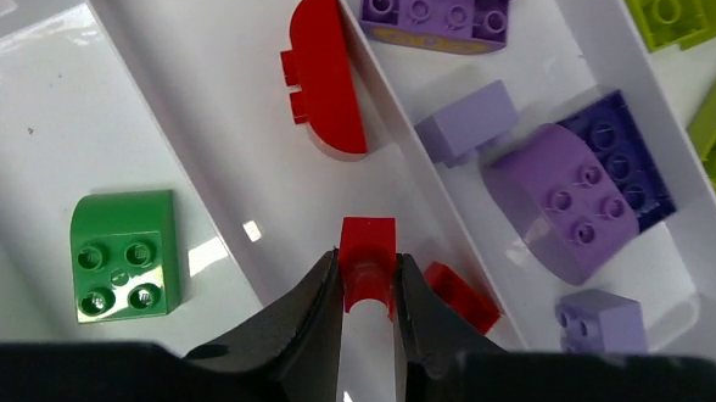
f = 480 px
> If I want a cropped picture showing the green brick at pixel 123,234 without the red lego at pixel 314,66, should I cut from the right or left side?
A: left B: right
B: right
> Horizontally in the camera view, the space between the green brick at pixel 123,234 and the red lego at pixel 314,66 lies on which side of the red lego at pixel 314,66, right or left?
A: right B: left
B: left
